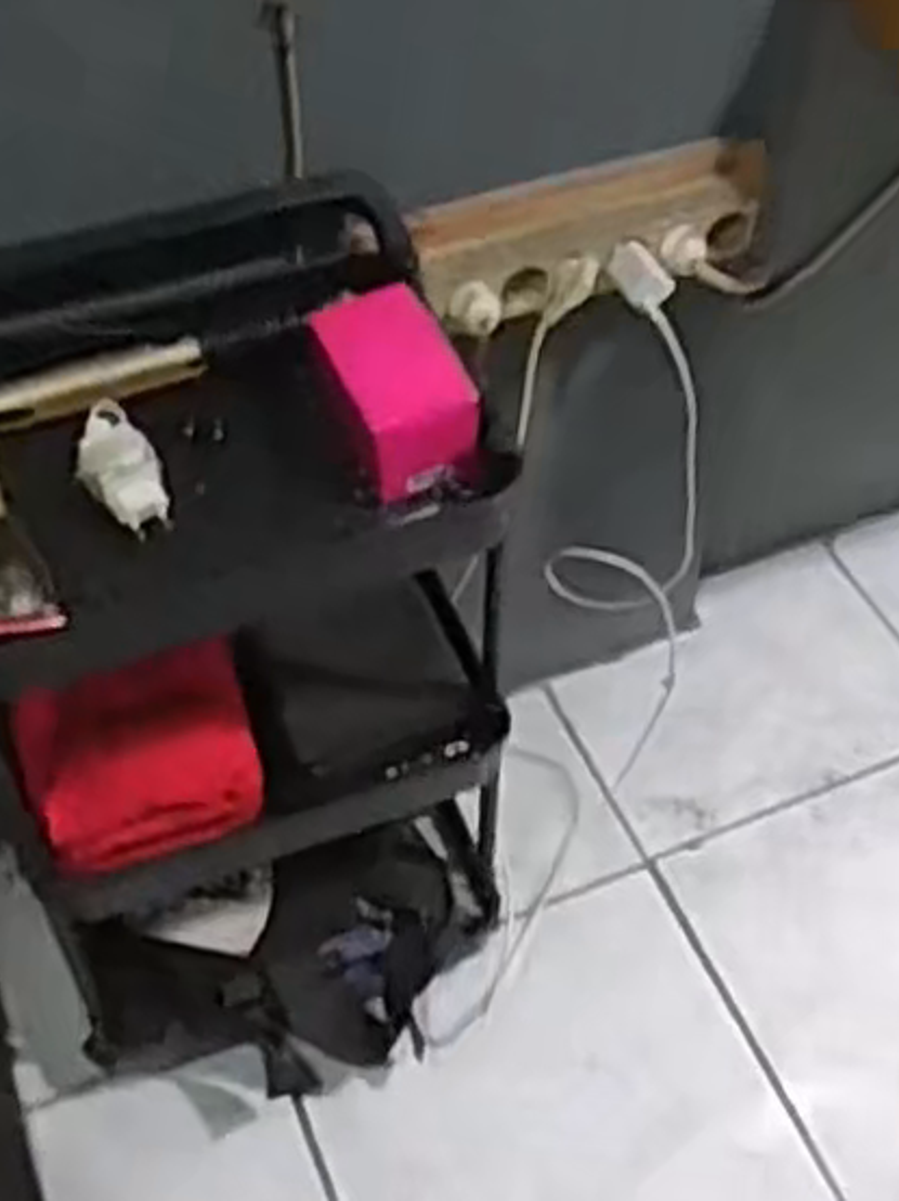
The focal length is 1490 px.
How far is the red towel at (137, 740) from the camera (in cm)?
110.2
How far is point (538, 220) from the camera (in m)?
1.125
